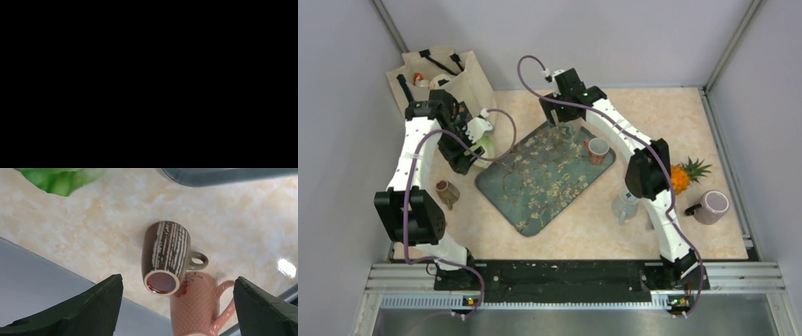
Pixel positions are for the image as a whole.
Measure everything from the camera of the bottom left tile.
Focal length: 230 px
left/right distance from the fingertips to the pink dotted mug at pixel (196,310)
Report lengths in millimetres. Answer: That's 28mm to the right.
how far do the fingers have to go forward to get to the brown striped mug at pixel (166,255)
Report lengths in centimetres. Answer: About 8.5cm along the axis.
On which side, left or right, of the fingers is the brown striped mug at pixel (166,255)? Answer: Pretty sure it's left.
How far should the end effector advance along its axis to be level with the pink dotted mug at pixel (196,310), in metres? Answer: 0.059m.
